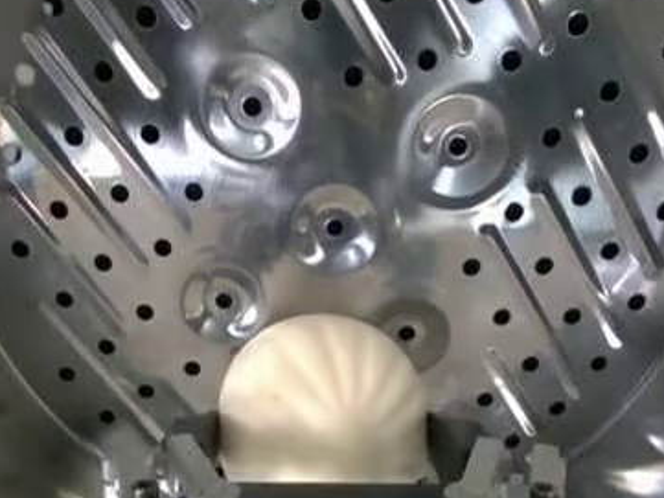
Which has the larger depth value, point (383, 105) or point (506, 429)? point (506, 429)
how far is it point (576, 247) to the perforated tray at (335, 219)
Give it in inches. 3.5
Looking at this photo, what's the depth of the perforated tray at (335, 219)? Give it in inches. 8.8
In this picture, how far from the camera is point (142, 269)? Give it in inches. 8.9
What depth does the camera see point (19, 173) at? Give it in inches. 8.3
